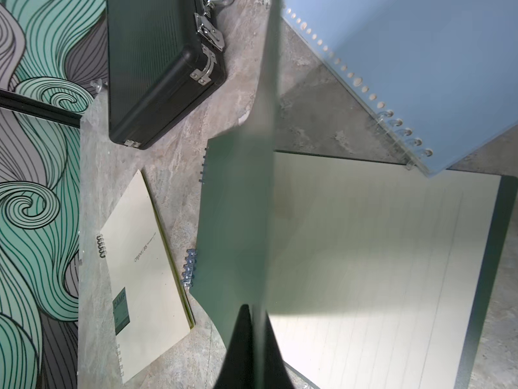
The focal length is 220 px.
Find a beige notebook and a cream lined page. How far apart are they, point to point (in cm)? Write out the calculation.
Beige notebook: at (150, 303), depth ≈ 33.2 cm
Cream lined page: at (381, 232), depth ≈ 16.8 cm
Gap across the image ≈ 28.2 cm
Depth gap = 33.2 - 16.8 = 16.4 cm
Total distance = √(gap across the image² + depth gap²) = √(28.2² + 16.4²) = 32.6 cm
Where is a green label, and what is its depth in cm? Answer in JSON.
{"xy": [119, 303], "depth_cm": 38.2}
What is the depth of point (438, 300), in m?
0.145
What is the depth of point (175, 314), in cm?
29.6
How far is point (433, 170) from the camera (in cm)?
15.3
